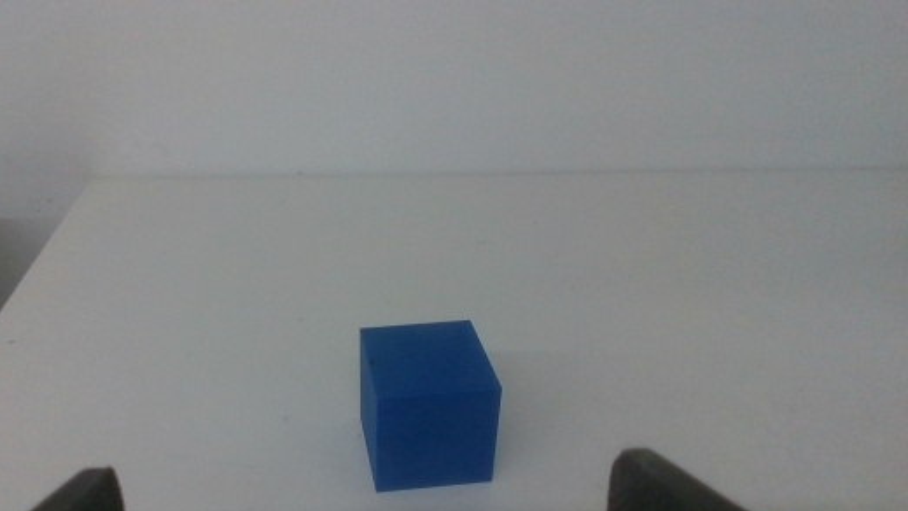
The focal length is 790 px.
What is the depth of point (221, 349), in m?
0.433
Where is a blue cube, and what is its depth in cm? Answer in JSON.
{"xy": [431, 391], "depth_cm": 30.8}
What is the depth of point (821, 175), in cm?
62.3
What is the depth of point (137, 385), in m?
0.406
